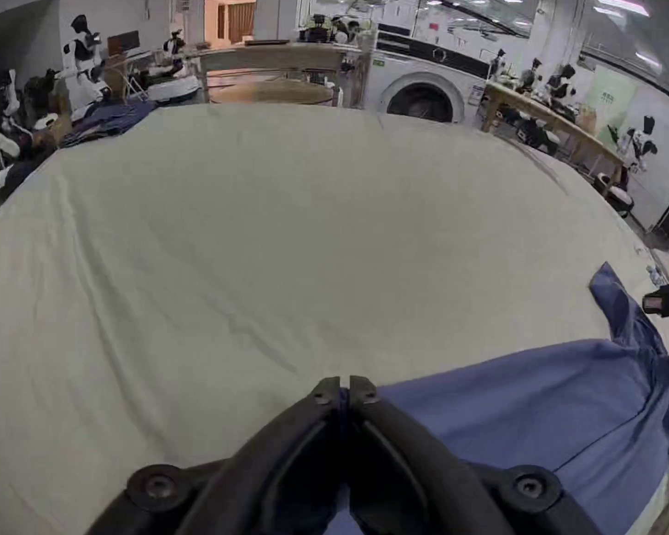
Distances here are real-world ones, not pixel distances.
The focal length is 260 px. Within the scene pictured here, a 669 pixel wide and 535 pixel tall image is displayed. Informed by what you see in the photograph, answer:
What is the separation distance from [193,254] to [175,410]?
160mm

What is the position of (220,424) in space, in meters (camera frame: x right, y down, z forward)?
(-0.083, 0.113, 0.157)

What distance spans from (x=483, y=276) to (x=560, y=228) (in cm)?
31.4

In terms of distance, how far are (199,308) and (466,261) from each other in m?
0.299

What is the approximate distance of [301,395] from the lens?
180 millimetres

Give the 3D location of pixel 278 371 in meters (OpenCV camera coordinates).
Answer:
(-0.044, 0.080, 0.191)

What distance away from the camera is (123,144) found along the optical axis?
0.433 metres

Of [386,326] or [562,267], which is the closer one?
[386,326]

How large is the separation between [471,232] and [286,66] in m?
1.221

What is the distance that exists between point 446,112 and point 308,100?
0.722m

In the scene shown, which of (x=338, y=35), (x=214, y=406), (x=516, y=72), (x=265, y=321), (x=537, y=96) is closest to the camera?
(x=214, y=406)

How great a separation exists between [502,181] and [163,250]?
63.7cm

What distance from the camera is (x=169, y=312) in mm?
208

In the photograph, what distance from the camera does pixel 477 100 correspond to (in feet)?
3.324

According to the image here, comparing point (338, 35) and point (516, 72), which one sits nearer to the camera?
point (338, 35)

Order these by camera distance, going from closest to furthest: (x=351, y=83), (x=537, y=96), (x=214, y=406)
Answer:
(x=214, y=406)
(x=351, y=83)
(x=537, y=96)

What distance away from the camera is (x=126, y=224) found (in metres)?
0.271

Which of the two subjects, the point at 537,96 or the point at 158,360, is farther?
the point at 537,96

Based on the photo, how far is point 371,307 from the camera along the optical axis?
0.240m

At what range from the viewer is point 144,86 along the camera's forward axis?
236.9cm

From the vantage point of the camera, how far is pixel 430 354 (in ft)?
0.699

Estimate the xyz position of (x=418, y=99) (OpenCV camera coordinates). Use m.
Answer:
(0.404, -0.819, 1.066)

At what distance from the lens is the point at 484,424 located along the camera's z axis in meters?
0.142
